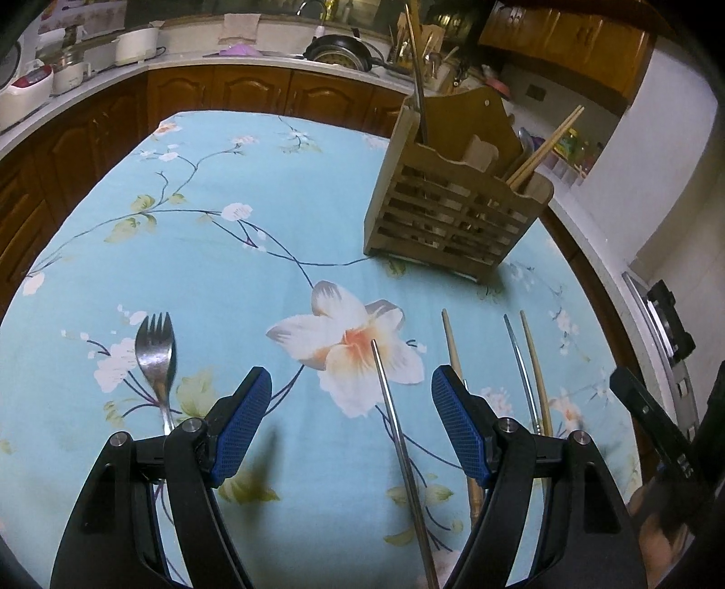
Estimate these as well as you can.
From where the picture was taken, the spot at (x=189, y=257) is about 20.6 centimetres away.
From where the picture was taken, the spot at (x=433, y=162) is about 18.7 centimetres away.
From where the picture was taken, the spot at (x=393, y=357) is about 20.3 centimetres away.
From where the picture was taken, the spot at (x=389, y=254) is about 27.1 centimetres away.
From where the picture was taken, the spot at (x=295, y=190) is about 29.8 centimetres away.
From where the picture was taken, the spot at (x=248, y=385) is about 9.9 centimetres away.
